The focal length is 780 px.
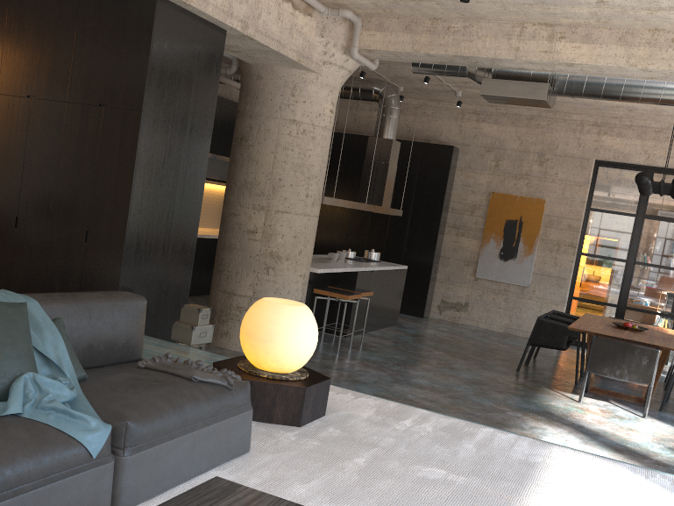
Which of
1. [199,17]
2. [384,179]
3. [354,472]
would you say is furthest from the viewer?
[384,179]

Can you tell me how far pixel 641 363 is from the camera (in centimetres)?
847

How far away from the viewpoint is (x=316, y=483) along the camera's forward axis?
3484 millimetres

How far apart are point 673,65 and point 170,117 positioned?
4341 mm

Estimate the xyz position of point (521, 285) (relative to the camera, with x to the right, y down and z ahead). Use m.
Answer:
(3.13, 0.56, 13.42)

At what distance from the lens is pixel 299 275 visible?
8463 mm

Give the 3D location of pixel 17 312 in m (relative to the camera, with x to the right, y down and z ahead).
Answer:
(-1.20, 0.22, 2.85)

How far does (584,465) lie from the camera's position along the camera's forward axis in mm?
4529

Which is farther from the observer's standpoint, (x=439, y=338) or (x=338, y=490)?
(x=439, y=338)

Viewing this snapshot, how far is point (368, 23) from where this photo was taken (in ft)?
26.3

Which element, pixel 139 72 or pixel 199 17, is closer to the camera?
pixel 139 72

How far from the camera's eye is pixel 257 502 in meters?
2.36

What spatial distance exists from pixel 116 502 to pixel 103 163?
3.61 metres

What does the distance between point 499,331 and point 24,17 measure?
9.62 metres

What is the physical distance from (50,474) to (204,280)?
31.6 feet

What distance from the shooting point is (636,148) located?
42.0ft

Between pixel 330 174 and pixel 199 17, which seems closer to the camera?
pixel 199 17

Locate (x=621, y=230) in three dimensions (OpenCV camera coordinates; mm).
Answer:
(4684, -368, 13088)

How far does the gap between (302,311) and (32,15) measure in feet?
11.8

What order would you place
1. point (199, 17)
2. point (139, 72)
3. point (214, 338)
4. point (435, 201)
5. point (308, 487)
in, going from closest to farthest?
1. point (308, 487)
2. point (139, 72)
3. point (199, 17)
4. point (214, 338)
5. point (435, 201)

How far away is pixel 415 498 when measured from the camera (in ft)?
11.5

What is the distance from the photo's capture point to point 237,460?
11.8 ft

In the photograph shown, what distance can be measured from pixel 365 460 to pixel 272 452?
48cm
